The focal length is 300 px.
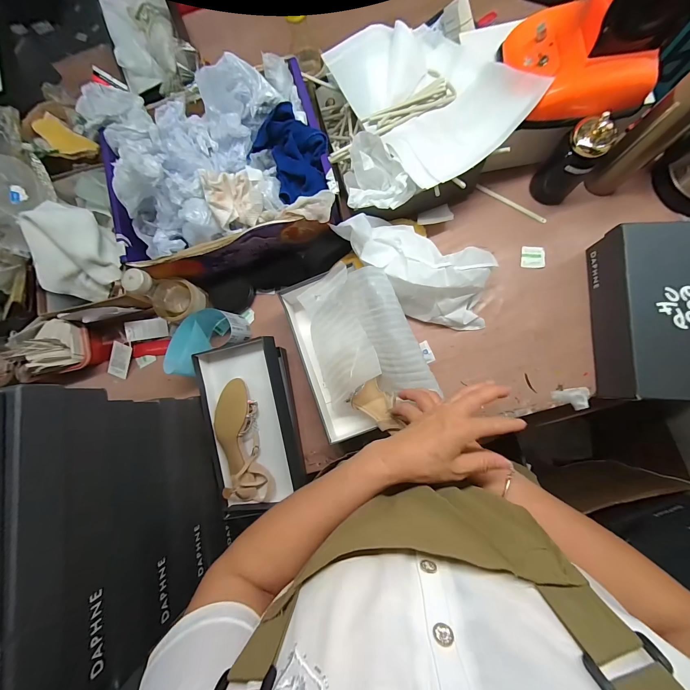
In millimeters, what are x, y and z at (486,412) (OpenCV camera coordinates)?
(271, 129, 577)

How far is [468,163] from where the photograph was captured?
0.498m

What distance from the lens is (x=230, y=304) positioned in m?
0.649

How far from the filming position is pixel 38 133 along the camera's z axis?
2.123 feet

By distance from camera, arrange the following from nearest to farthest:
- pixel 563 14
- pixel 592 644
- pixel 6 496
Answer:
1. pixel 592 644
2. pixel 6 496
3. pixel 563 14

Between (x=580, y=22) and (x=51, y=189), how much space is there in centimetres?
100.3

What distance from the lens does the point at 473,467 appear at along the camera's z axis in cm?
30.7

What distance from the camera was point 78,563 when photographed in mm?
291

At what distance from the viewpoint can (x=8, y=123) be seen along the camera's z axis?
1.907 ft

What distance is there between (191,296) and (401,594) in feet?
1.901

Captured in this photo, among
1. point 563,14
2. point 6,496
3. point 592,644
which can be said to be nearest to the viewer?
point 592,644

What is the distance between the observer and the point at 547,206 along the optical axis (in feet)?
2.037

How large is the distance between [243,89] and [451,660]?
75.1 centimetres

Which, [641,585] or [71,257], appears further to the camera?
[71,257]

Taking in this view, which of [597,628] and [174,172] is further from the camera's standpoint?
[174,172]

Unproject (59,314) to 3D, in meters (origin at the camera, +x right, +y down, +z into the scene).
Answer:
(-0.560, -0.060, 0.589)

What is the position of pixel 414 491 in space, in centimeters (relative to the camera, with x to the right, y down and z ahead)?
(7.1, 15.0, 30.7)

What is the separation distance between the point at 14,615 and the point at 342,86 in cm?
78.2

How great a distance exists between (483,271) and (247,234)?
16.78 inches

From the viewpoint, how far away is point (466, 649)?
172 mm

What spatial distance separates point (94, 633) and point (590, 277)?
2.890 feet

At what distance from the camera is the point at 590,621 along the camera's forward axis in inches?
6.98
